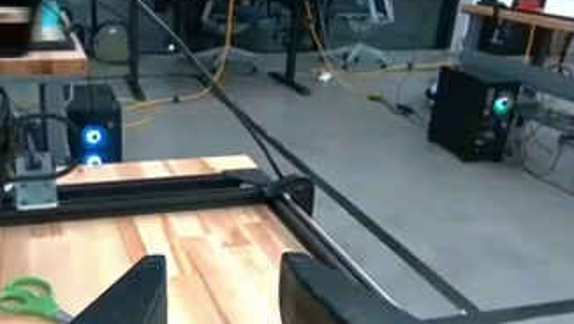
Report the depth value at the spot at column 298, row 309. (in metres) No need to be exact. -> Along the camera's viewing axis, the spot at column 298, row 309 is 0.09 metres out.
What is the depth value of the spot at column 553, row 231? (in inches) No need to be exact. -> Along the camera's viewing axis, the spot at column 553, row 231 is 115 inches out.
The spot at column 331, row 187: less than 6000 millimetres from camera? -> Yes.
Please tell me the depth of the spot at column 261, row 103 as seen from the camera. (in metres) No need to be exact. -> In this image, the depth of the spot at column 261, row 103 is roughly 4.58 metres.
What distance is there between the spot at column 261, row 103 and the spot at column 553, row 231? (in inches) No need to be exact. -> The spot at column 261, row 103 and the spot at column 553, row 231 are 92 inches apart.
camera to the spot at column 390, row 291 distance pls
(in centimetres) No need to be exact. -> The spot at column 390, row 291 has a depth from the camera of 226 centimetres.
